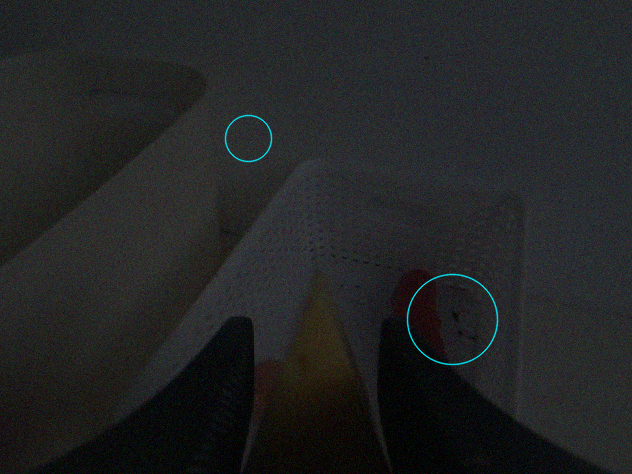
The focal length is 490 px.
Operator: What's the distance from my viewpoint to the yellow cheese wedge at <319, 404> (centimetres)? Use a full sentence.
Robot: By my estimate, the yellow cheese wedge at <319, 404> is 9.3 centimeters from the camera.
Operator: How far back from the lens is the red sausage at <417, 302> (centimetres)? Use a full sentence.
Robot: In camera coordinates, the red sausage at <417, 302> has a depth of 30.3 centimeters.
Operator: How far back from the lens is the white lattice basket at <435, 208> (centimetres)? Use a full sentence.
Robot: The image puts the white lattice basket at <435, 208> at a depth of 31.8 centimeters.
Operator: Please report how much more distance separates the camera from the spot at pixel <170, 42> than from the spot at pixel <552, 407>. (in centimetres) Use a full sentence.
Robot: The front-to-back separation from the spot at pixel <552, 407> back to the spot at pixel <170, 42> is 4.5 centimeters.
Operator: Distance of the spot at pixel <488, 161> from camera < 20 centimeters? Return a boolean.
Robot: false
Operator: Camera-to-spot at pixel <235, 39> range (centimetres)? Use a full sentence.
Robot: The camera sees the spot at pixel <235, 39> at a depth of 30.6 centimeters.
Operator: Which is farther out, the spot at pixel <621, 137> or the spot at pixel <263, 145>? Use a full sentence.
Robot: Comparing how far the spot at pixel <621, 137> and the spot at pixel <263, 145> are from the camera, the farther is the spot at pixel <263, 145>.
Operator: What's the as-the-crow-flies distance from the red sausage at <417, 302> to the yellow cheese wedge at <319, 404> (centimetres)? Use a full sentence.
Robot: The segment joining the red sausage at <417, 302> and the yellow cheese wedge at <319, 404> has a length of 22.0 centimeters.
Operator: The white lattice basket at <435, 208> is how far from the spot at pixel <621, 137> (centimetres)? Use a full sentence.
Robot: The real-world distance between the spot at pixel <621, 137> and the white lattice basket at <435, 208> is approximately 10.8 centimeters.
